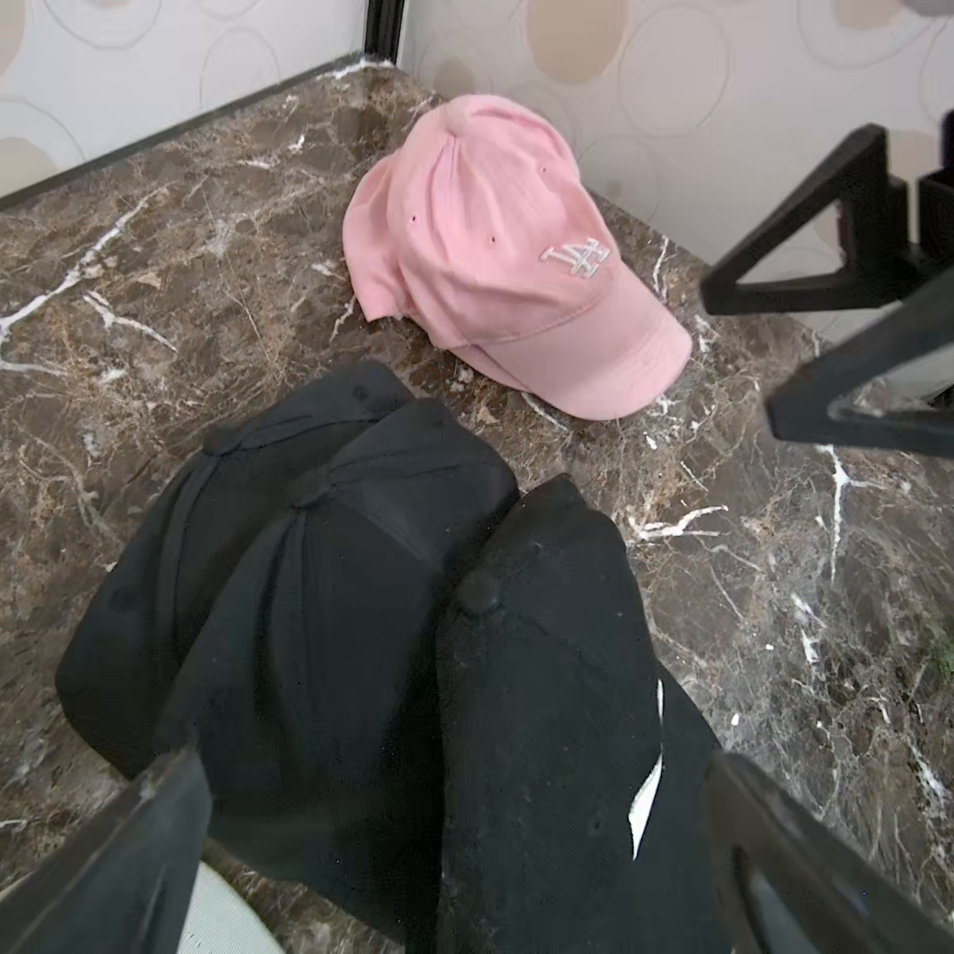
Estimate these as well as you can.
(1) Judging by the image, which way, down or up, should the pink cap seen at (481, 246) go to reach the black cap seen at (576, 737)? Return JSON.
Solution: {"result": "down"}
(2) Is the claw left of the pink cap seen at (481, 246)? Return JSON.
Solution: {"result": true}
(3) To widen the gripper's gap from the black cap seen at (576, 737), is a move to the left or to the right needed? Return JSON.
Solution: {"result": "left"}
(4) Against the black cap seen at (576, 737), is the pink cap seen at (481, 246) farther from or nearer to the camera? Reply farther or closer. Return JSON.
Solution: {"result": "farther"}
